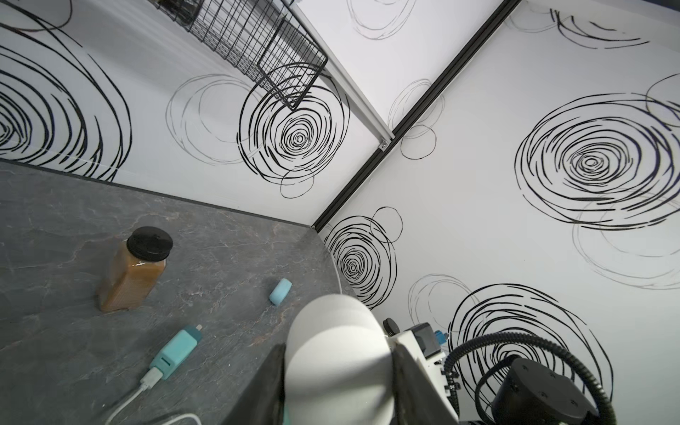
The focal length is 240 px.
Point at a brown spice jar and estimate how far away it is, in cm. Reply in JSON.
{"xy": [131, 271], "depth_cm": 27.2}
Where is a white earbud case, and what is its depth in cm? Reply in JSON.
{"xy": [335, 332], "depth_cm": 8.1}
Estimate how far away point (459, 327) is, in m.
0.657
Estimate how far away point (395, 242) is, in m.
0.793
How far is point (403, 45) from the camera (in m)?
0.621
